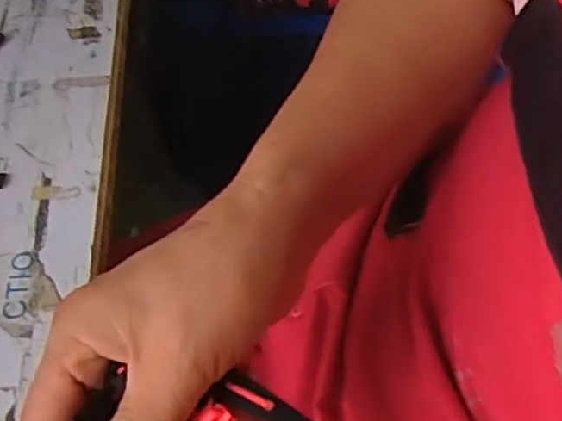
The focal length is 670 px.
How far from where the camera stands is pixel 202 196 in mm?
800

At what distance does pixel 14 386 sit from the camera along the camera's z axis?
336mm

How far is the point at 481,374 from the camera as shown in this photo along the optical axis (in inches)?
10.51

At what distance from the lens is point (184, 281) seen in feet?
0.752

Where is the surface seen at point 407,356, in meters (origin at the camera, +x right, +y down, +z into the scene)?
(0.058, 0.067, 0.309)

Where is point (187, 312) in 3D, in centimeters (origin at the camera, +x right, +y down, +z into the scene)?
(-3.2, 3.5, 22.6)

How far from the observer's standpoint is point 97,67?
46.8cm

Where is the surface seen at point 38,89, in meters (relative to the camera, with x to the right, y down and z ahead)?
(-0.167, -0.083, 0.455)

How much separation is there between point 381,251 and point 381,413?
0.083 meters

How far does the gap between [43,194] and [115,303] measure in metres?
0.196

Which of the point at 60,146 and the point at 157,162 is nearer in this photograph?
the point at 60,146

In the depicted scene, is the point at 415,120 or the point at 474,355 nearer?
the point at 474,355

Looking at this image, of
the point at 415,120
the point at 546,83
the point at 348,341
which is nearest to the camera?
the point at 546,83

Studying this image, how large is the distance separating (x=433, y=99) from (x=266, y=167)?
0.116 m

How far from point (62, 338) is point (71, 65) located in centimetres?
28.3

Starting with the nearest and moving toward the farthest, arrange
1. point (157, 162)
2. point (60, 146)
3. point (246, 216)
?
point (246, 216) < point (60, 146) < point (157, 162)

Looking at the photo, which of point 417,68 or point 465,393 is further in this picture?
point 417,68

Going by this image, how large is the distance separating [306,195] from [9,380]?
19.3 cm

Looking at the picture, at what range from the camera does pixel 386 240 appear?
35.4 cm

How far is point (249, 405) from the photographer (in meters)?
0.238

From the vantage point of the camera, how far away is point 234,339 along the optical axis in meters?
0.230

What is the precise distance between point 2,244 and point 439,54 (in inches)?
10.39

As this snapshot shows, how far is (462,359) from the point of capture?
0.914ft
